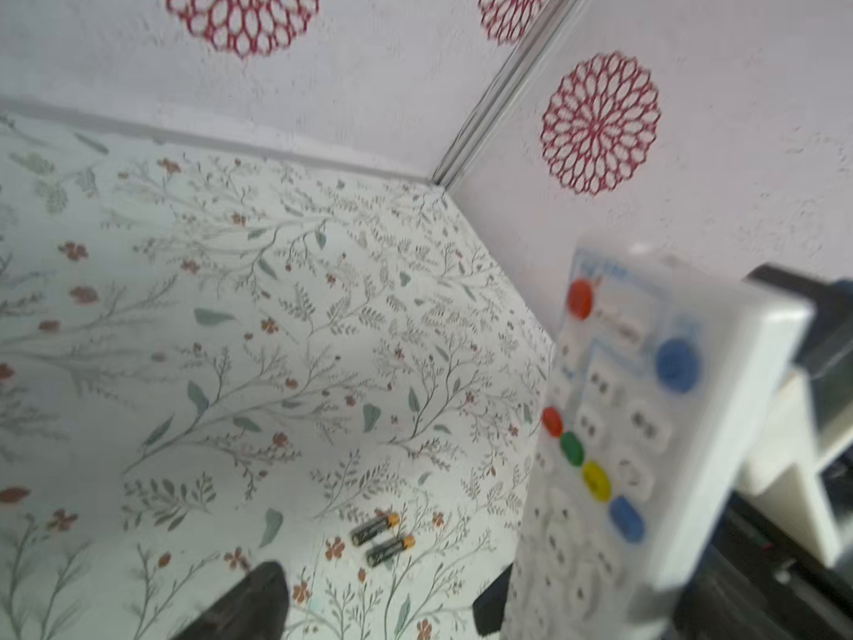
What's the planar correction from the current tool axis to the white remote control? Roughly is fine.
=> right 1 inch / up 1 inch
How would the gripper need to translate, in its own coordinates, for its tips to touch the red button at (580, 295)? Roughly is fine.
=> right 1 inch / up 2 inches / forward 1 inch
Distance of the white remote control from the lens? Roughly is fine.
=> 3 inches
